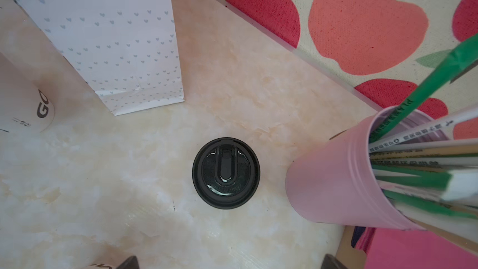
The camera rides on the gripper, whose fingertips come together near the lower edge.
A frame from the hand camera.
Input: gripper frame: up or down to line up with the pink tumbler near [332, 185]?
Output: The gripper should go down.
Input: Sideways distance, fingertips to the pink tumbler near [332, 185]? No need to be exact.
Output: 12 centimeters right or so.
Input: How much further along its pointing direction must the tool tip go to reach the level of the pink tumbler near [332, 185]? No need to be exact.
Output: 12 centimeters more.
